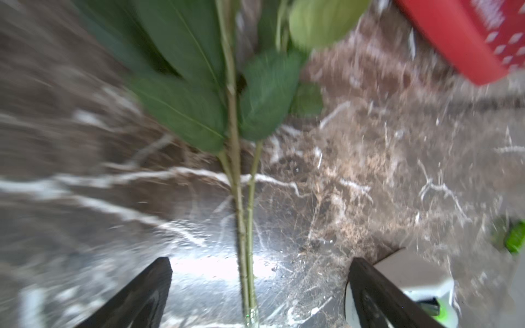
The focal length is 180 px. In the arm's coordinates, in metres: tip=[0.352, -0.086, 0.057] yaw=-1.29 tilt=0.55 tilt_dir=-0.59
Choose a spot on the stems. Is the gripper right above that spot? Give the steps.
Stems: pixel (241, 227)
Going straight down, the gripper lands at: (231, 225)
Gap right in the picture ≈ 0.007 m
Gap up in the picture ≈ -0.003 m
Picture right, in the arm's axes = (cos(yaw), sin(yaw)) = (cos(-1.29), sin(-1.29)) = (0.277, -0.961)
Picture up, in the arm's axes = (-sin(yaw), cos(yaw)) = (0.961, 0.277)
Move = gap right * picture right + gap up * picture up = 0.007 * (0.277, -0.961) + (-0.003) * (0.961, 0.277) = (-0.001, -0.008) m
Target = tip + move = (0.352, -0.086) + (-0.001, -0.008) = (0.351, -0.094) m
Length of the move = sqrt((-0.001)^2 + (-0.008)^2) = 0.008 m
Lined up (within 0.02 m)? 0.008 < 0.02, so yes
